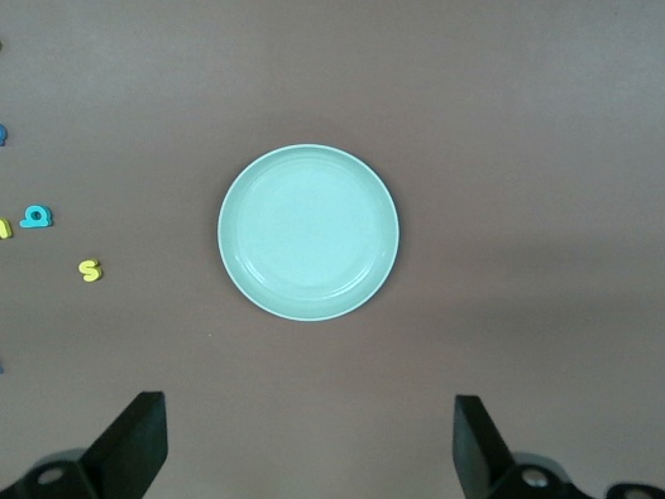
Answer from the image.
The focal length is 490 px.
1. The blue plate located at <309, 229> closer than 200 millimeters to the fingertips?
no
